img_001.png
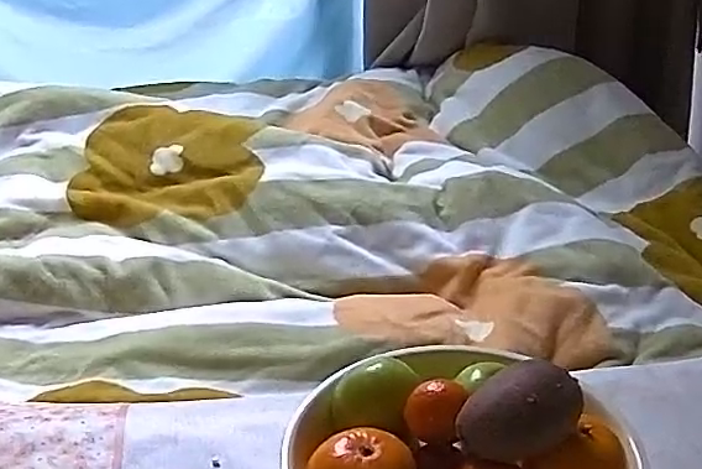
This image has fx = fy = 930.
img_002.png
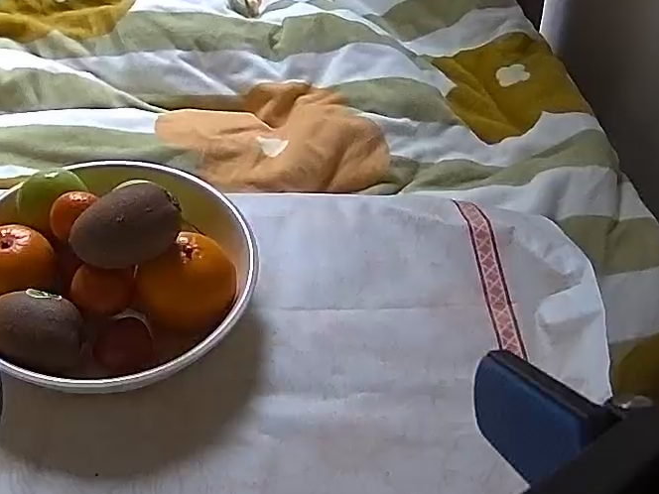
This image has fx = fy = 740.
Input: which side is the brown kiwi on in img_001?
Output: right
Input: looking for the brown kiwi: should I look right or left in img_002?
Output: left
